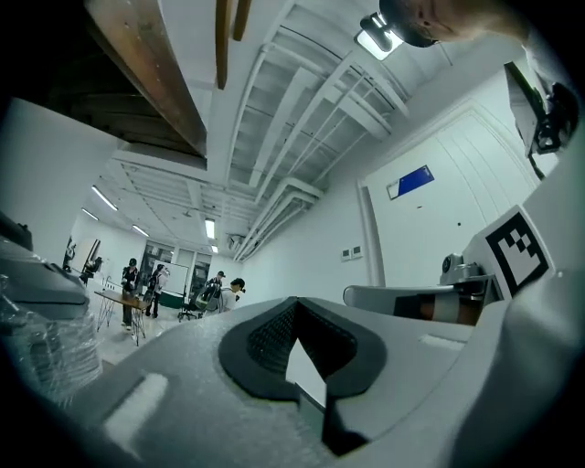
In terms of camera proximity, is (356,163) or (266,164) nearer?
(356,163)

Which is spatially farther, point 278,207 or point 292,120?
point 278,207

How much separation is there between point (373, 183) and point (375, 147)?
39.7 cm

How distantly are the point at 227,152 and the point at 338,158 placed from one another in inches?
41.18

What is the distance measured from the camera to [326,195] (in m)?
1.461

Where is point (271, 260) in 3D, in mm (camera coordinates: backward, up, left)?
(-2556, -596, 438)

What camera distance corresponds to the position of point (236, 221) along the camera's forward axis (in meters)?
2.917

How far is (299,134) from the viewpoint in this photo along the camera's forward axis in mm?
1170

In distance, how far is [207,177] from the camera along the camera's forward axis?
1.408 metres

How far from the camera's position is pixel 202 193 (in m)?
2.062

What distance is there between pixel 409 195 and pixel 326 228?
2.582 ft

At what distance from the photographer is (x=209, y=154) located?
111.5cm

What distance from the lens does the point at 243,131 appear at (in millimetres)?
1129

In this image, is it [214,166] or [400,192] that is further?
[214,166]

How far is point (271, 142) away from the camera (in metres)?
1.000

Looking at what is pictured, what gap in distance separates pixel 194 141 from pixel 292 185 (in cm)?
93.7

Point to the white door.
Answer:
(457, 206)

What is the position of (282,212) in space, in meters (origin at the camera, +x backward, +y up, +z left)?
(-2.069, 0.261, 0.183)
